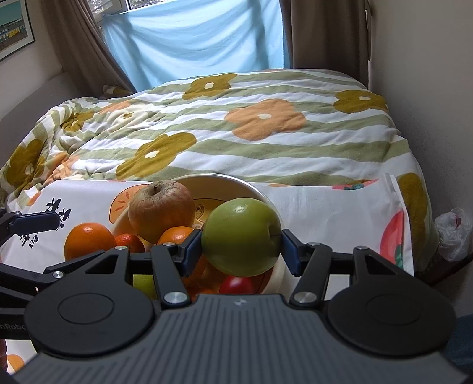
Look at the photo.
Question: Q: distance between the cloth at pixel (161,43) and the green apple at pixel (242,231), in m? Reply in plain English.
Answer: The cloth at pixel (161,43) and the green apple at pixel (242,231) sit about 1.615 metres from each other.

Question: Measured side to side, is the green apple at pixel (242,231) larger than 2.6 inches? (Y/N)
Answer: N

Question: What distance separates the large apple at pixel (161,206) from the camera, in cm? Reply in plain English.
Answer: The depth of the large apple at pixel (161,206) is 19.9 centimetres.

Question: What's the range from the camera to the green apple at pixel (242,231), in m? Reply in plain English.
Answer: From the lens, the green apple at pixel (242,231) is about 0.114 metres away.

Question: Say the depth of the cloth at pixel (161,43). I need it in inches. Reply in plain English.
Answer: From where the picture was taken, the cloth at pixel (161,43) is about 49.6 inches away.

